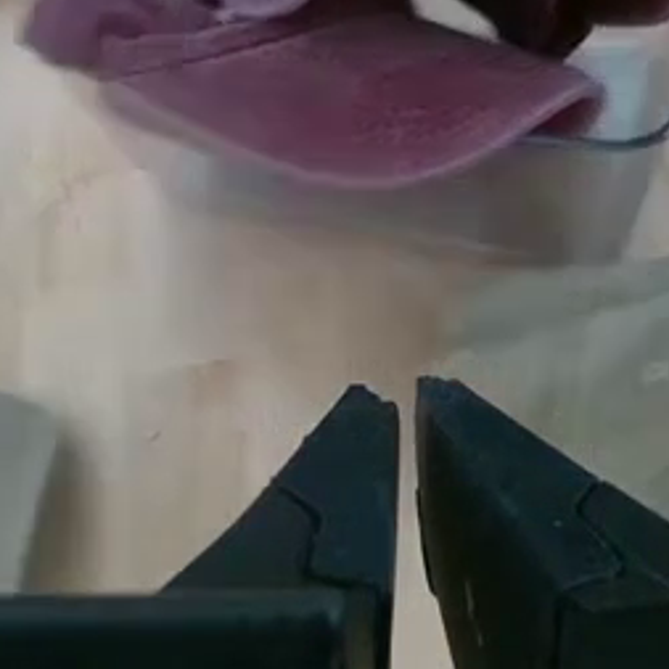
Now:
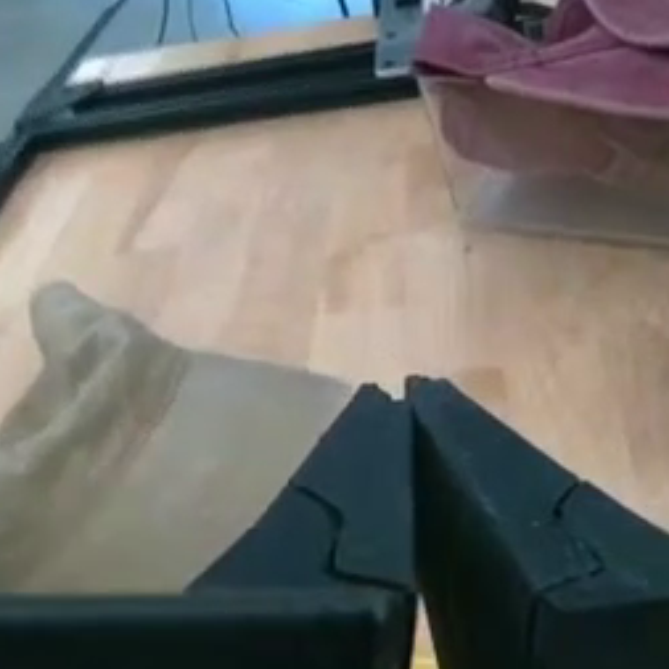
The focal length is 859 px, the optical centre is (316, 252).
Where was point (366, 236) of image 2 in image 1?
[78, 175]
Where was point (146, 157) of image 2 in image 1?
out of view
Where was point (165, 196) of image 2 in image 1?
out of view
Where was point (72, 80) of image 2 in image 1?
out of view
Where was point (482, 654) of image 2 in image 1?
on the gripper
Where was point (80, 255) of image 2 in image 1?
out of view
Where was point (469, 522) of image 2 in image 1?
on the gripper
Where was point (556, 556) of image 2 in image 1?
on the gripper
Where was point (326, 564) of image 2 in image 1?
on the gripper
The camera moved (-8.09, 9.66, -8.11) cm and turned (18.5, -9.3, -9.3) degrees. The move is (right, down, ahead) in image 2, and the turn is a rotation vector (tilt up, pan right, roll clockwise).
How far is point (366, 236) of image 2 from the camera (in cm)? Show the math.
In image 1: (78, 175)
Lens distortion: small
Corrected for the turn = (78, 175) rotated by (-18.5, 9.3, 9.3) degrees = (213, 427)
Disparity in y = 427 - 236 = 191 px
Pixels from centre = 427 - 252 = 175 px
Depth = (focal length · move down - pixels from centre · move ahead) / disparity = (859 · 9.66 - 175 · (-8.11)) / 191 = (8297.94 - (-1419.25)) / 191 = 9717.19 / 191 = 50.9 cm
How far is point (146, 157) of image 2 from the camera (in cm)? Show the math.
In image 1: out of view, so can't triangulate
Estimated depth ≈ 65.2 cm
